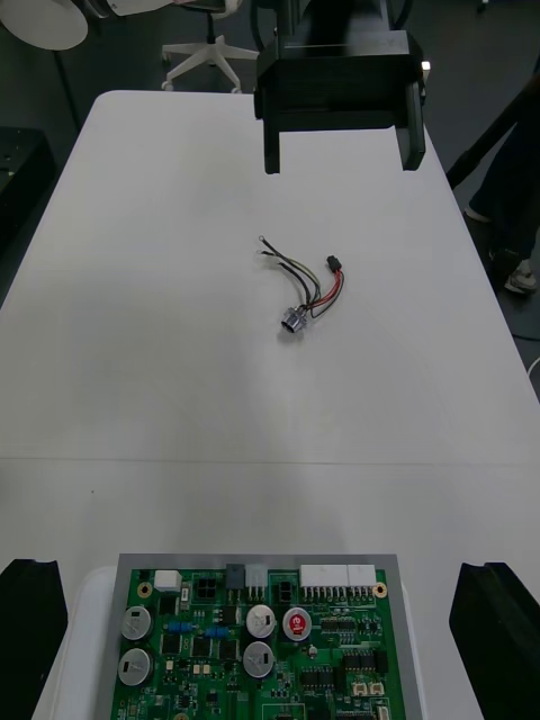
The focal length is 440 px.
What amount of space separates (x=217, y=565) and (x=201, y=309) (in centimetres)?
39.2

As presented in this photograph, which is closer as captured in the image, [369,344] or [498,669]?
[498,669]

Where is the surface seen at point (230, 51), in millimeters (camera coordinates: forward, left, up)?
(2639, 203, 1872)

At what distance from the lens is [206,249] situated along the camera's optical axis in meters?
0.69

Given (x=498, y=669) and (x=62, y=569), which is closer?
(x=498, y=669)

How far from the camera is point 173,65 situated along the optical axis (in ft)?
8.92

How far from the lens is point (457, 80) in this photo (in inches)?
108.60

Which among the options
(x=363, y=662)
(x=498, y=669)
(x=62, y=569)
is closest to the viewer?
(x=498, y=669)

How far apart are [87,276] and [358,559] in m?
0.55

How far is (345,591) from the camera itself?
0.29 metres

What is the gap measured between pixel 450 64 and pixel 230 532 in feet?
11.44

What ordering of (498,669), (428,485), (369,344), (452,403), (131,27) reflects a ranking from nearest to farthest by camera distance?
(498,669) → (428,485) → (452,403) → (369,344) → (131,27)

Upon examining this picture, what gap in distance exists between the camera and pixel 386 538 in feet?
1.48

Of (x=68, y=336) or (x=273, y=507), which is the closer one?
(x=273, y=507)

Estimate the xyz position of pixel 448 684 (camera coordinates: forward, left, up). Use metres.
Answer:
(0.381, -0.161, -0.282)

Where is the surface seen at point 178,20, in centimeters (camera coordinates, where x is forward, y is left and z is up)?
(309.9, 60.5, 241.6)

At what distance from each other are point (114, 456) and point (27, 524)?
106mm

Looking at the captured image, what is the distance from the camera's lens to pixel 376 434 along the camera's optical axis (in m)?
0.52

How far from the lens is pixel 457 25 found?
328.0 cm

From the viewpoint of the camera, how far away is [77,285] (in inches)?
25.24

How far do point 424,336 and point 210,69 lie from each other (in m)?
2.90

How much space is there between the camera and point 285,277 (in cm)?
66.6

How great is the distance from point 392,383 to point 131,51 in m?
3.19
